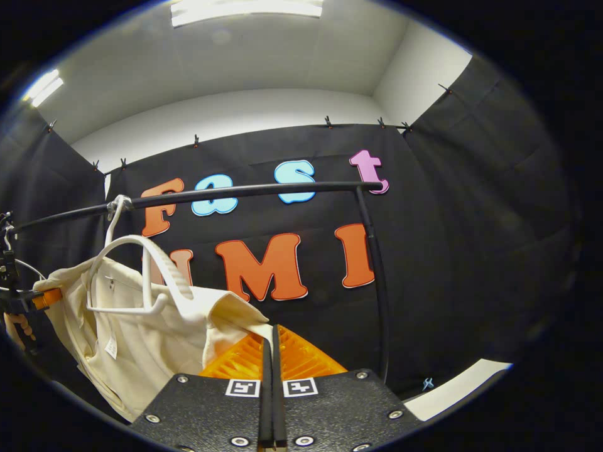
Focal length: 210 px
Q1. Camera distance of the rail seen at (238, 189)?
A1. The rail seen at (238, 189) sits 28.3 centimetres from the camera.

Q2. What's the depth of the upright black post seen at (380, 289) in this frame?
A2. The upright black post seen at (380, 289) lies at roughly 28.6 centimetres from the camera.

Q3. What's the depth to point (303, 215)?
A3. In camera coordinates, point (303, 215) has a depth of 90.0 centimetres.

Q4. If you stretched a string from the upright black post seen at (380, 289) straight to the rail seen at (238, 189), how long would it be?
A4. Between the upright black post seen at (380, 289) and the rail seen at (238, 189), the distance is 28.0 centimetres.

